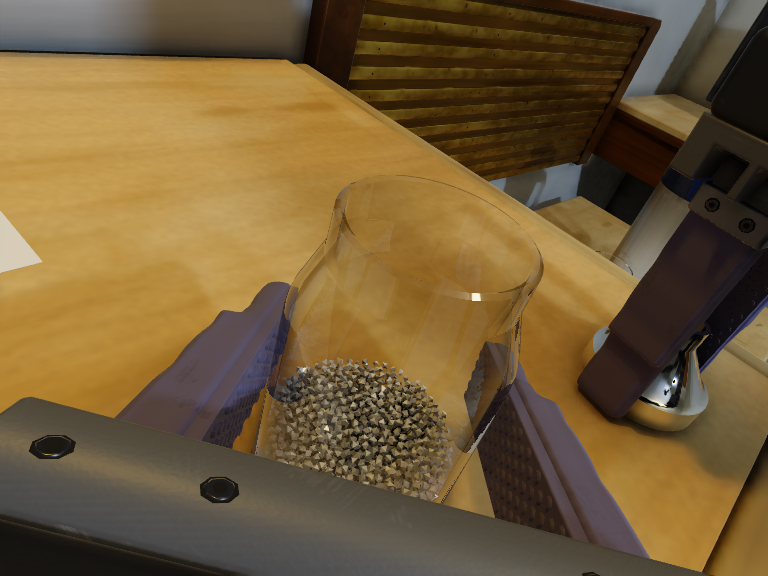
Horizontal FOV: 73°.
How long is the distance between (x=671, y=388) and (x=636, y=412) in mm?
19

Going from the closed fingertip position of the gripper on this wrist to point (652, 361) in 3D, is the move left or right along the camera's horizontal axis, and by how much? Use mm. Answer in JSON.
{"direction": "right", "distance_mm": 108}

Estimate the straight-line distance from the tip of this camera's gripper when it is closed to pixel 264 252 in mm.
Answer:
109

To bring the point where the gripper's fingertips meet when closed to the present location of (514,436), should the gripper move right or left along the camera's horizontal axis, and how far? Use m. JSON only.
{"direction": "right", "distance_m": 0.033}

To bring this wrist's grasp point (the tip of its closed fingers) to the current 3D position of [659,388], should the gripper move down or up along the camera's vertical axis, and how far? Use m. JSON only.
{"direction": "down", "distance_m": 0.026}

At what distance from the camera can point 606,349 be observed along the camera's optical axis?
9.00 inches

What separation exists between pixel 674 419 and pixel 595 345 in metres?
0.047

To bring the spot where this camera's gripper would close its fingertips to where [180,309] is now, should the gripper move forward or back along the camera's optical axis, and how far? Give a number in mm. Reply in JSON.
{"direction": "forward", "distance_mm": 35}

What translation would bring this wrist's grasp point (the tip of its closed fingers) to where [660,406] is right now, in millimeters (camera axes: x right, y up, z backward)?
(125, -33, -49)

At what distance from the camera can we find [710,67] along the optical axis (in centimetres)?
137.3

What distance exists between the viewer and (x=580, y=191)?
1414 mm

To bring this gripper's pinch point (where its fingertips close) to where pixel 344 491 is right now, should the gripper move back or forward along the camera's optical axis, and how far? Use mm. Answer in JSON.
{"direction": "back", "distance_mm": 114}

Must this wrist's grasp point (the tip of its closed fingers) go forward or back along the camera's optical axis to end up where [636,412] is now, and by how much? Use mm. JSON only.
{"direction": "forward", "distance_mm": 53}

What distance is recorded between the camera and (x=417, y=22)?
24.10 inches

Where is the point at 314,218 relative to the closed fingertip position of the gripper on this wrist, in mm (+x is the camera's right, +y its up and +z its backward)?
(-41, 61, -120)

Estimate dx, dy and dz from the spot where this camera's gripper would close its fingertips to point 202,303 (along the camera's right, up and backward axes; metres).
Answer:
(-0.079, 0.013, -0.041)

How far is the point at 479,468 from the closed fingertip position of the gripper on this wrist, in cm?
6.2

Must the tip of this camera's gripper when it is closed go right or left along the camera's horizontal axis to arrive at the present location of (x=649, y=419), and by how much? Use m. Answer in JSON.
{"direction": "right", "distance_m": 0.122}

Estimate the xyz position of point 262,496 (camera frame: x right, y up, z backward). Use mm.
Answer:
(-15, -26, -65)
